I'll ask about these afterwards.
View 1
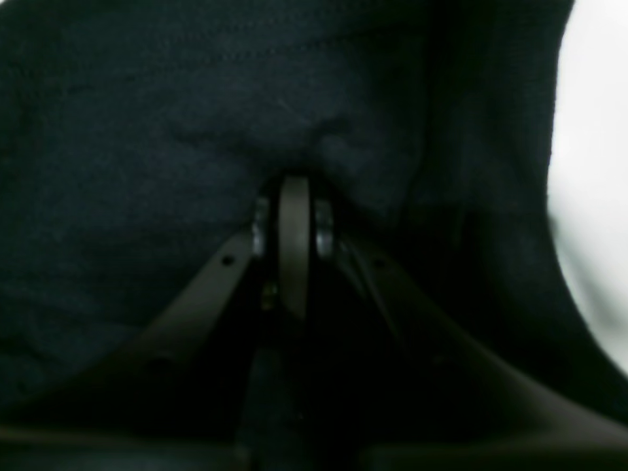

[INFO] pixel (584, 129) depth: 0.11 meters
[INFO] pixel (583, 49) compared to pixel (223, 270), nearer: pixel (223, 270)
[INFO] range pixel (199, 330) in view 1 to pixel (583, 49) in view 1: 0.13 meters
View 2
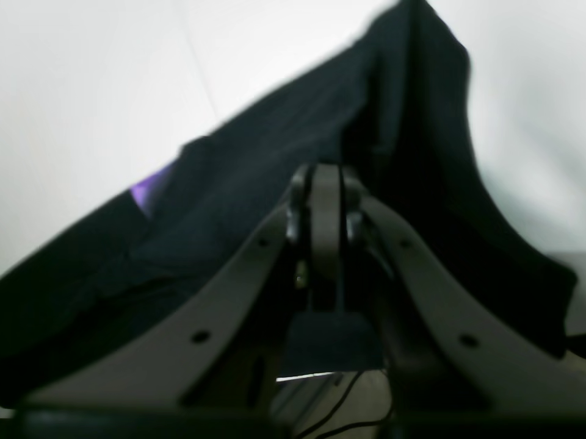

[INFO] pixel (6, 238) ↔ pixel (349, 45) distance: 0.51 meters
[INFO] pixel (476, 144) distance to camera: 0.19 meters
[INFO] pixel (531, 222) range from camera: 0.18 meters
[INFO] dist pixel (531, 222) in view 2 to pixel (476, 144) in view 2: 0.06 meters
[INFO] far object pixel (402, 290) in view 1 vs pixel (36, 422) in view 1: pixel (402, 290) in view 1
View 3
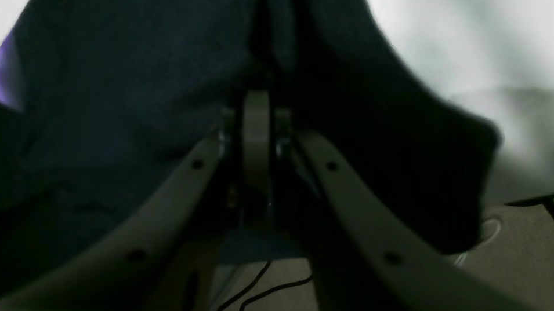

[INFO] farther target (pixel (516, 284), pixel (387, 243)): pixel (516, 284)
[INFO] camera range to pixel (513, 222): 0.82 meters
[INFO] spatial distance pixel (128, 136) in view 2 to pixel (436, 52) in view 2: 0.28 meters
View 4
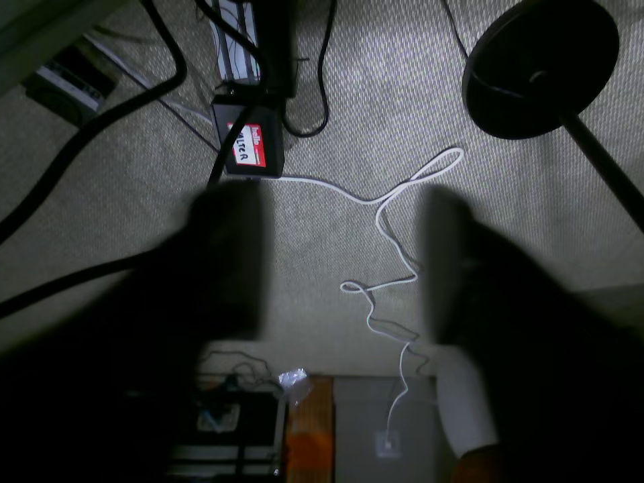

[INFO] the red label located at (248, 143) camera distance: 0.58 meters
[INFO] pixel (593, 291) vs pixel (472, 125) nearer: pixel (472, 125)
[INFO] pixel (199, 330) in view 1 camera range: 0.06 meters
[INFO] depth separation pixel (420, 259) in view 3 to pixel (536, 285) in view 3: 0.80 meters
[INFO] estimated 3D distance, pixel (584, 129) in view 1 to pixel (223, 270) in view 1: 0.12 meters
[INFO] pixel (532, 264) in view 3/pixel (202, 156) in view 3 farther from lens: pixel (532, 264) in view 3
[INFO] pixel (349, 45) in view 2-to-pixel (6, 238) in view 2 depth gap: 0.26 meters
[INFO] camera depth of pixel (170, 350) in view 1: 0.06 meters
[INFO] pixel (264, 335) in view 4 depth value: 1.22 meters
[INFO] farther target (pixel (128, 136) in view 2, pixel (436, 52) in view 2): pixel (128, 136) in view 2
